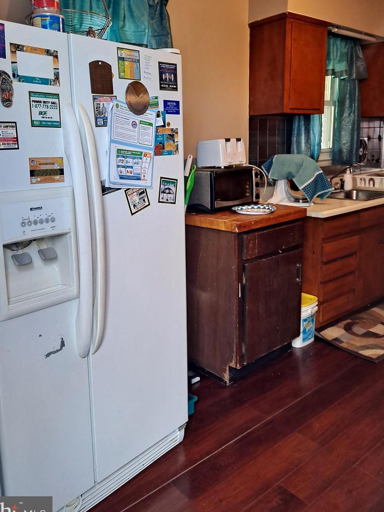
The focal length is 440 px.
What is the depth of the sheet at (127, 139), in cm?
155.2
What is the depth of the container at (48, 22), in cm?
138.0
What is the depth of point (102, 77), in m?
1.416
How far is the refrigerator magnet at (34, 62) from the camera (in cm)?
125.7
